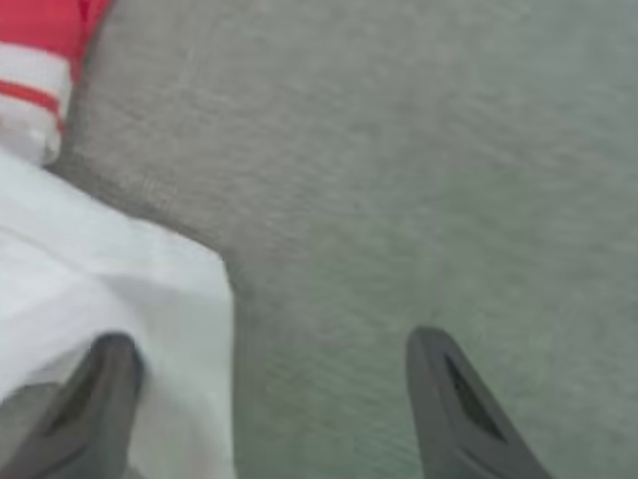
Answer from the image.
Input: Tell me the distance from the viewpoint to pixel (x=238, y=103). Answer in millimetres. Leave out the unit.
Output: 167
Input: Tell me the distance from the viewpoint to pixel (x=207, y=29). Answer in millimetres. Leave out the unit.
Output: 169
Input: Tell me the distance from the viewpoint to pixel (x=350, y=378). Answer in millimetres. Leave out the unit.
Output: 157
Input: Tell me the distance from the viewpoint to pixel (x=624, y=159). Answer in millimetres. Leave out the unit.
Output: 180
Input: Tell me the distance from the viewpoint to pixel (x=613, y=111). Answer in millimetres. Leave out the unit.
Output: 183
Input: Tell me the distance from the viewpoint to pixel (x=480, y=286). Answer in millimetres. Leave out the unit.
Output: 166
